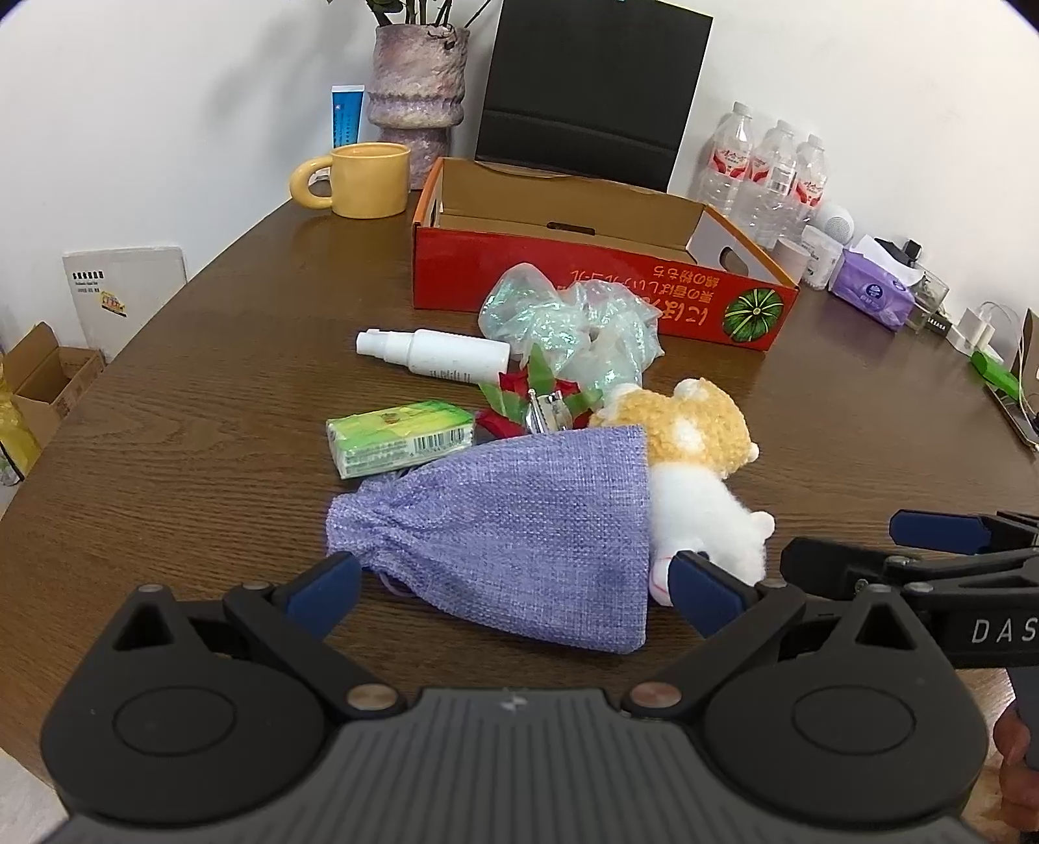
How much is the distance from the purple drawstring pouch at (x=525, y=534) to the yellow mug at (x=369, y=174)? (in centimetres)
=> It's about 45.2 cm.
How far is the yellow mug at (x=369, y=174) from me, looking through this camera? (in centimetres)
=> Close to 46.4 cm.
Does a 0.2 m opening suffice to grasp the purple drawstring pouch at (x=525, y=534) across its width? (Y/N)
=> Y
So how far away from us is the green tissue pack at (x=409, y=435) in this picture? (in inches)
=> It's roughly 8.5 in from the lens.
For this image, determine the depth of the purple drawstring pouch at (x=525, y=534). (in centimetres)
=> Depth: 20.4 cm.
